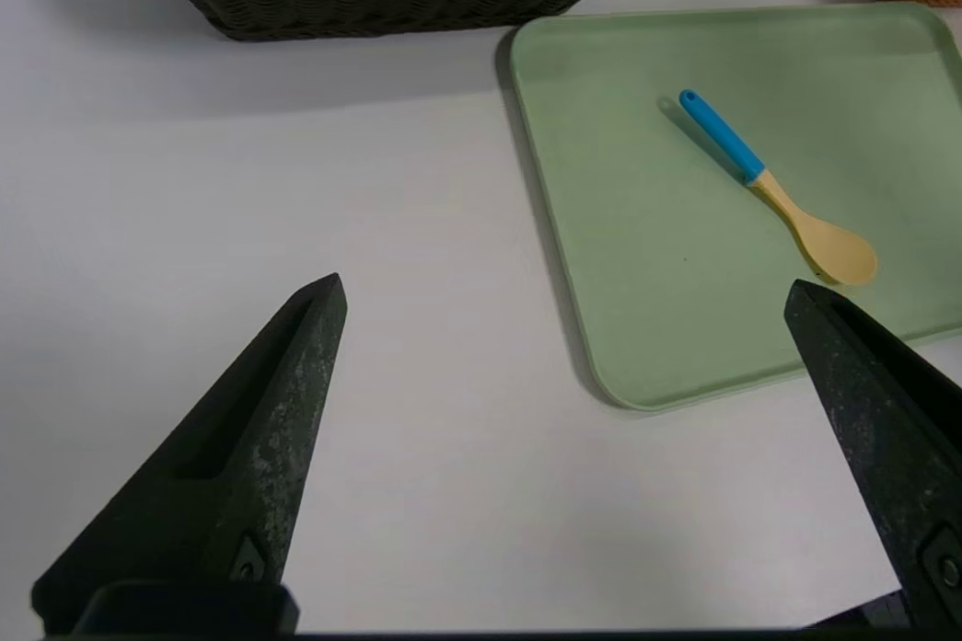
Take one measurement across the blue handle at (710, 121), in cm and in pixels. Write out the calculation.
Actual size ~ 7.6 cm
Edges: (685, 90), (757, 177)
Apparent size = sqrt((757 - 685)**2 + (177 - 90)**2) = 113 px
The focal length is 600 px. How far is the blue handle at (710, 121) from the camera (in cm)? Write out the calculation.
Distance = focal length * actual size / apparent size = 600 * 7.6 / 113 = 40.4 cm
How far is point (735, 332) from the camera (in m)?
0.38
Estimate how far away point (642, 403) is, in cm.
35.3
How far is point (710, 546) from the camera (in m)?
0.34
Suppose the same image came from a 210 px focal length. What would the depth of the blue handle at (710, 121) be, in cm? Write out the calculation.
Distance = focal length * actual size / apparent size = 210 * 7.6 / 113 = 14.1 cm
